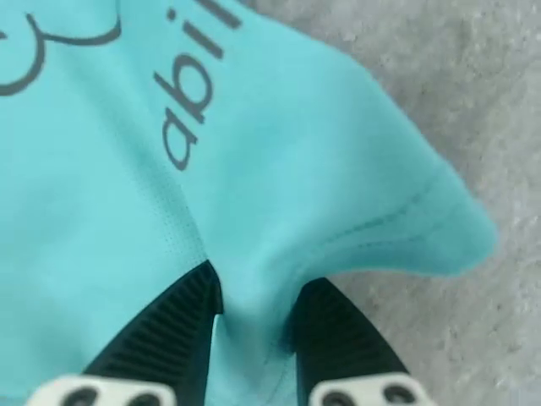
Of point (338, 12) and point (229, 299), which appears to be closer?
point (229, 299)

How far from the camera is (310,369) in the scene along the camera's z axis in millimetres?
85

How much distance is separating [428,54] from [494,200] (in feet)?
0.256

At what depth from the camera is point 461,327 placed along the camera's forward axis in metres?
0.199

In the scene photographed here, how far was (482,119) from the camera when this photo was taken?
17.5cm

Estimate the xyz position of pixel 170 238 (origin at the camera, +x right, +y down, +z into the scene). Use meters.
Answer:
(-0.040, 0.013, 0.140)

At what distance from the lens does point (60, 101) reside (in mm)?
130

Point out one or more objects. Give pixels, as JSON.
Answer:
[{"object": "teal shirt", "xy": [279, 152]}]

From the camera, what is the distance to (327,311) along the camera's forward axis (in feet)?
0.341

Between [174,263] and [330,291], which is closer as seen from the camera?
[330,291]

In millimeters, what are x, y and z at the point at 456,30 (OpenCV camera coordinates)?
(75, -74, 162)

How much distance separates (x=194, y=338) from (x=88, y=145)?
82 millimetres

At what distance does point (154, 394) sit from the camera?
75 mm

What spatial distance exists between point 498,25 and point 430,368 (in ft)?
0.551

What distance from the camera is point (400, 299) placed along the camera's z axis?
0.185 metres

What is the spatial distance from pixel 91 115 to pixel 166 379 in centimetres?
9.4

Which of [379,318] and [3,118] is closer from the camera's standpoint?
[3,118]

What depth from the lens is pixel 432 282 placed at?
0.188 m
